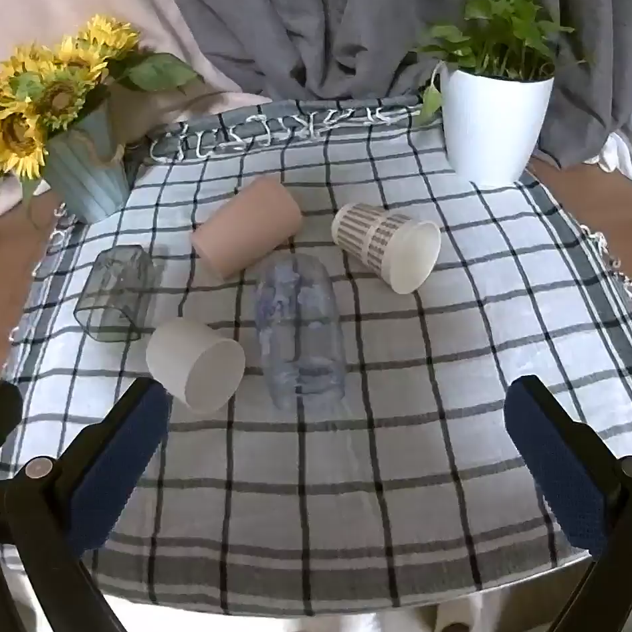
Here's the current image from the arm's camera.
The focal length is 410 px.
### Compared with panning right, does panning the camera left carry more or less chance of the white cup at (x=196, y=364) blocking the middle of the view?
More

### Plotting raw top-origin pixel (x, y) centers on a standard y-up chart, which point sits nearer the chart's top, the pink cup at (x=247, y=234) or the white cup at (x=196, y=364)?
The white cup

